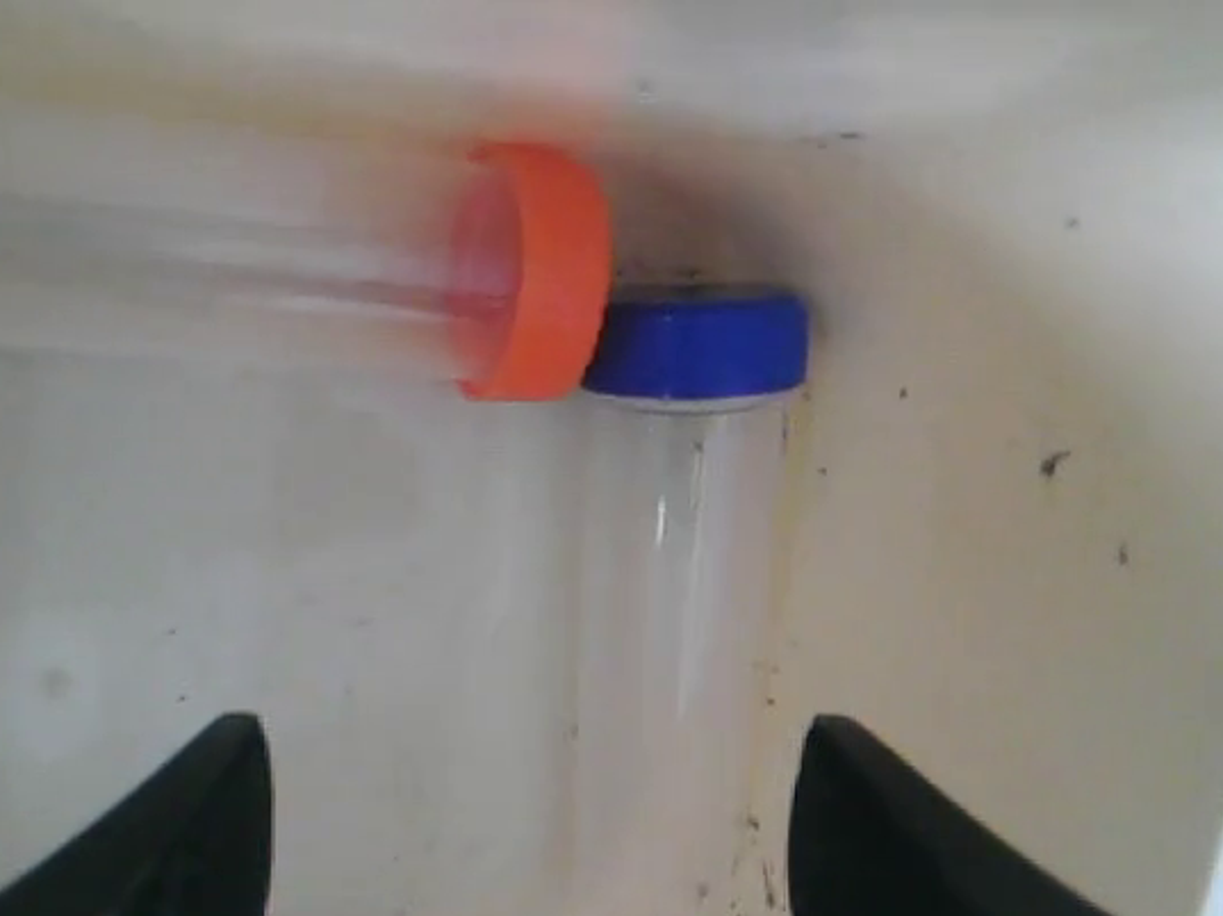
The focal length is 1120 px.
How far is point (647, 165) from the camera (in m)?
0.169
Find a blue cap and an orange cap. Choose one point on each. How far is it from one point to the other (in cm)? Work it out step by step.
Blue cap: at (698, 342), depth ≈ 16.1 cm
Orange cap: at (536, 217), depth ≈ 15.1 cm
Gap in the image plane ≈ 2.8 cm
Depth gap = 16.1 − 15.1 = 1.0 cm
Straight-line distance = √(gap in the image plane² + depth gap²) = √(2.8² + 1.0²) = 3.0 cm
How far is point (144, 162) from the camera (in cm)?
14.5
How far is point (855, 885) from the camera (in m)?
0.102
